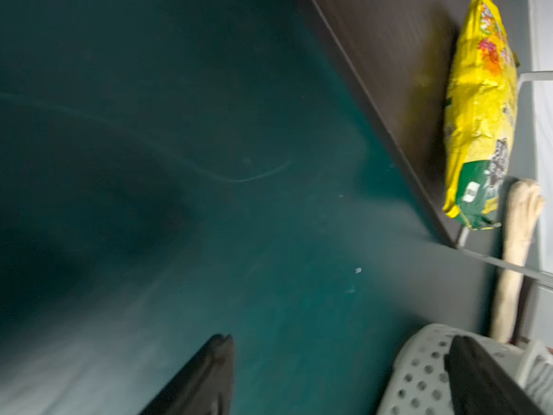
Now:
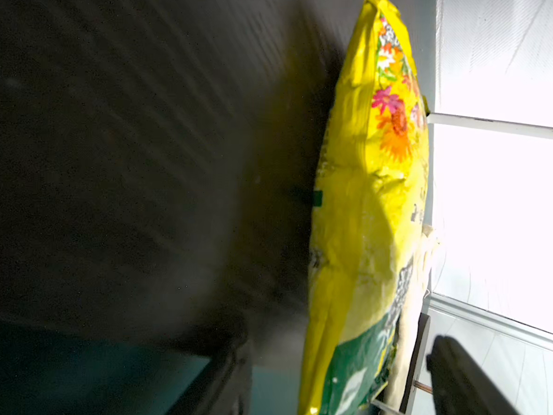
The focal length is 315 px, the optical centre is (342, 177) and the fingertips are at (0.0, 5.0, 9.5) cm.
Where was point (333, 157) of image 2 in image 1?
[457, 78]
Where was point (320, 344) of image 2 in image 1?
[455, 163]
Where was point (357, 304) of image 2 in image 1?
[472, 146]
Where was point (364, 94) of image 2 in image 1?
[473, 43]
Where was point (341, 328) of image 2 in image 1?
[465, 156]
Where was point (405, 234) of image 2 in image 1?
[499, 117]
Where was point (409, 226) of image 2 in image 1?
[501, 114]
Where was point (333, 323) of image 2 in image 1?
[461, 153]
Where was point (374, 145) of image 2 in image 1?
[480, 68]
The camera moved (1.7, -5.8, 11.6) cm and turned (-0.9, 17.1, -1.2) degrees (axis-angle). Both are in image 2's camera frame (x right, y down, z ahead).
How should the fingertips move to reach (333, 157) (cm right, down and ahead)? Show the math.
Same point in image 1: (457, 78)
Lens distortion: small, but non-square pixels can throw off triangulation
Depth ≈ 10.1 cm
Right of the camera = (x - centre x) × depth / focal length = (333 - 342) × 10.1 / 315 = -0.3 cm
Down from the camera = (y - centre y) × depth / focal length = (157 - 177) × 10.1 / 315 = -0.6 cm
Offset = (right, down, depth) - fingertips = (-0.3, -0.6, 10.1) - (0.0, 5.0, 9.5) = (-0.3, -5.6, 0.6) cm
Between the fingers? no
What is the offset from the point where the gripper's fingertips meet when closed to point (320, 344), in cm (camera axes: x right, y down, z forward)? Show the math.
Same point in image 1: (455, 163)
Lens distortion: small
With the camera's turn undone = (455, 163) rotated by (0.9, -17.1, 1.2) degrees = (357, 160)
Parallax in y = 160 - 344 = -184 px
Pixels from centre = 160 - 177 = -17 px
Depth = (focal length × move down - pixels from centre × move ahead) / parallax = (315 × (-5.8) - (-17) × 11.6) / (-184) = (-1827 - (-197.2)) / (-184) = -1629.8 / (-184) = 8.9 cm
Right of the camera ≈ -0.6 cm
Down from the camera ≈ 4.4 cm
Offset = (right, down, depth) - fingertips = (-0.6, 4.4, 8.9) - (0.0, 5.0, 9.5) = (-0.6, -0.6, -0.6) cm
Between the fingers? yes
